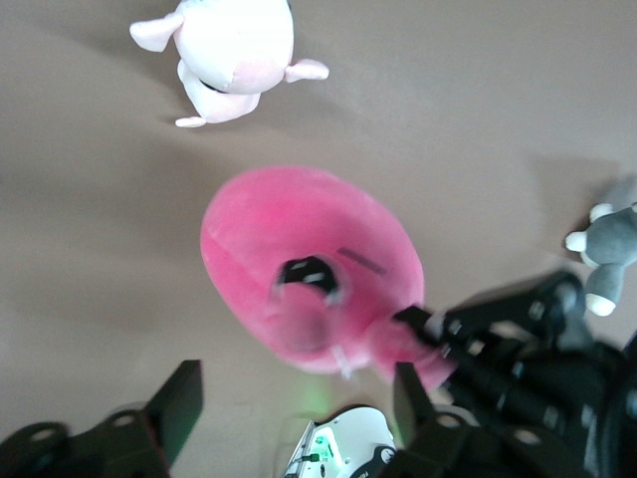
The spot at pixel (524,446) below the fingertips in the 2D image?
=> yes
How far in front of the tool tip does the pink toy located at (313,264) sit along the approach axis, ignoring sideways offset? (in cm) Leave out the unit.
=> 11
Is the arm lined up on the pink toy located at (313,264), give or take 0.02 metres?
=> no
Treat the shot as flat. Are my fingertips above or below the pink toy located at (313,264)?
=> below
